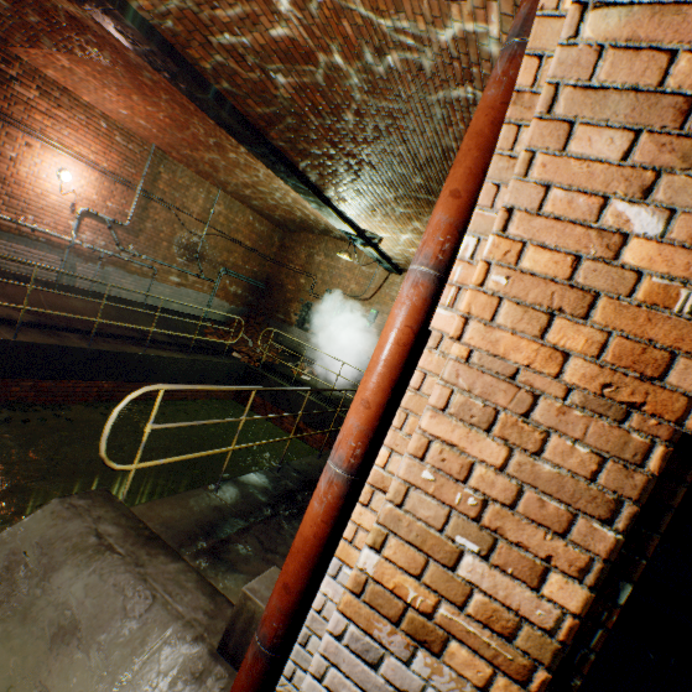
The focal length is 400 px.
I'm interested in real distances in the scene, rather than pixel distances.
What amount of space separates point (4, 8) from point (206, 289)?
7.49 meters

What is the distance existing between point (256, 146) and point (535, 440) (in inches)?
246

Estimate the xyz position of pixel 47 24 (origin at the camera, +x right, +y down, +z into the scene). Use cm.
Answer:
(-433, -465, 587)

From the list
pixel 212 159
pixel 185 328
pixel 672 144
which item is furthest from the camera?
pixel 185 328

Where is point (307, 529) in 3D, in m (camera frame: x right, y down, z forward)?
(-0.19, 0.89, 1.88)

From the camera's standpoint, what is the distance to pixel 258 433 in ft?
37.8

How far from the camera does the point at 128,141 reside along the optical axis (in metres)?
9.06

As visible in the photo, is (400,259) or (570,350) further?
(400,259)

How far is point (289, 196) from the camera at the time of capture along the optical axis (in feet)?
34.2

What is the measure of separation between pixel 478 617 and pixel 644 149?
142cm

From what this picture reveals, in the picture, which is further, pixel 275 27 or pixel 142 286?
pixel 142 286

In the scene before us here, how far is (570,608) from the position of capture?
114cm

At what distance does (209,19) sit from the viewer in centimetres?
402

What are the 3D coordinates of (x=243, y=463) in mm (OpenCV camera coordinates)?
(-3092, 3543, 11639)

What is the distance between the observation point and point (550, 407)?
1.23 m

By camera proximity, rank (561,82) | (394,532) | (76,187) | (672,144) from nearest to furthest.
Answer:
(672,144) < (561,82) < (394,532) < (76,187)

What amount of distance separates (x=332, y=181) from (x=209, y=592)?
6.45 m

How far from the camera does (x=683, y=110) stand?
3.30 feet

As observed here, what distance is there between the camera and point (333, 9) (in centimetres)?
350

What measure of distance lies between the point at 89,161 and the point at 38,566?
8744 mm

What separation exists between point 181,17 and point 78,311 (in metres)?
6.97

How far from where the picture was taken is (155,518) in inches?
142

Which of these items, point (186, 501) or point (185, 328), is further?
point (185, 328)
